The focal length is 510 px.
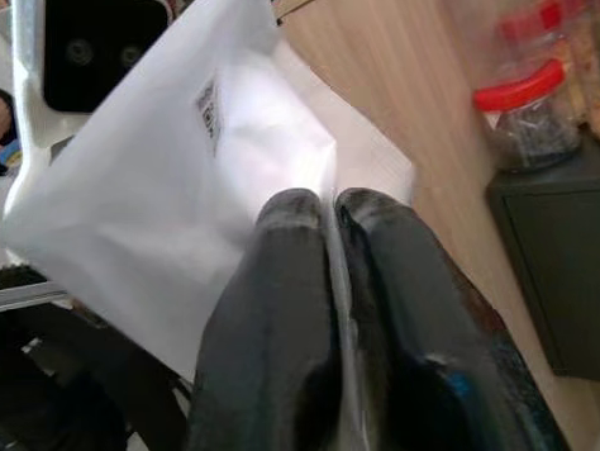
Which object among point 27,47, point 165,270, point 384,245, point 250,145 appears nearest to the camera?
point 384,245

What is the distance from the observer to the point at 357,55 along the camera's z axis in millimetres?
538

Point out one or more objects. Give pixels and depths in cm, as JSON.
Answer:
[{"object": "white sheet", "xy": [189, 185], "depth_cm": 10.1}]

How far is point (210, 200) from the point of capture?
10.3 cm

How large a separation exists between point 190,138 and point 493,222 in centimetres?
62.6

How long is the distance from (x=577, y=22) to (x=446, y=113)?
7.63 inches

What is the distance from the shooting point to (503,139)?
658 millimetres

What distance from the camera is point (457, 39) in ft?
2.095

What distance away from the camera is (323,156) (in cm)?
11.3

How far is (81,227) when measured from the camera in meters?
0.075

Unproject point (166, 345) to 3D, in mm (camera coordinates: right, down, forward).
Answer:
(-25, 22, 92)

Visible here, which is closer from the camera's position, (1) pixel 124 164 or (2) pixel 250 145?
(1) pixel 124 164

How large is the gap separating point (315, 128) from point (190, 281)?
0.159ft

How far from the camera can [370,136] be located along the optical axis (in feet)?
0.467

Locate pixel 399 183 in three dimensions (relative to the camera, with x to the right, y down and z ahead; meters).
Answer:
(0.026, -0.011, 0.135)

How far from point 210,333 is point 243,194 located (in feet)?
0.151

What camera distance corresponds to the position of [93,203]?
0.247 feet

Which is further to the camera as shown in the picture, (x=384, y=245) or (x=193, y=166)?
(x=193, y=166)
